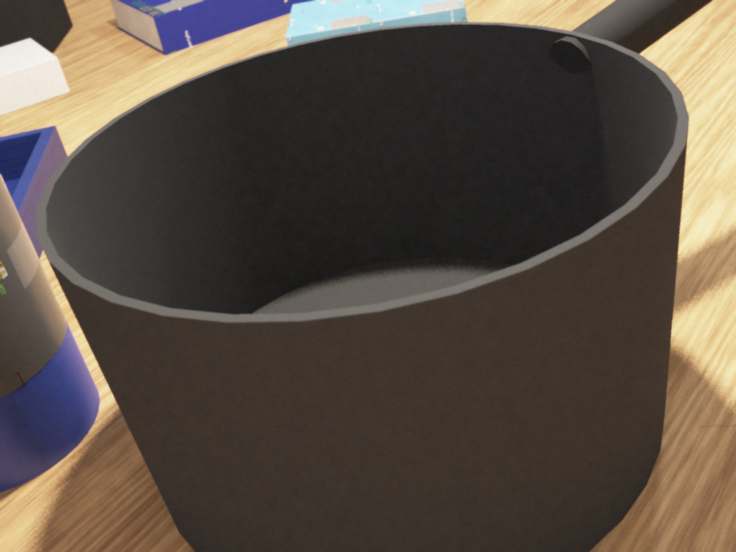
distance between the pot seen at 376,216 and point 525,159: 0.078 meters
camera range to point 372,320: 0.183 meters
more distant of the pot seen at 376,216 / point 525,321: the pot seen at 376,216
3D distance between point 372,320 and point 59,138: 0.444 meters
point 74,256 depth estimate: 0.270 meters
